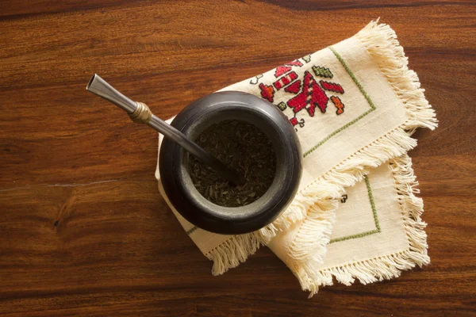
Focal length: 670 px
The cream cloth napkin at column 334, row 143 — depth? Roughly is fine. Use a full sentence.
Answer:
In this image, the depth of the cream cloth napkin at column 334, row 143 is roughly 54 centimetres.
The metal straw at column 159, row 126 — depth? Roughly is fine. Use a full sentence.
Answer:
In this image, the depth of the metal straw at column 159, row 126 is roughly 41 centimetres.
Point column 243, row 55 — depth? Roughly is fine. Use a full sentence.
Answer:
In this image, the depth of point column 243, row 55 is roughly 55 centimetres.
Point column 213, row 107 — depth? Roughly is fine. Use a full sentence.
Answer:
In this image, the depth of point column 213, row 107 is roughly 45 centimetres.
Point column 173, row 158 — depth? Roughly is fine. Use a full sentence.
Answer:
In this image, the depth of point column 173, row 158 is roughly 45 centimetres.
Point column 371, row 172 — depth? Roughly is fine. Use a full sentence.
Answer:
In this image, the depth of point column 371, row 172 is roughly 54 centimetres.
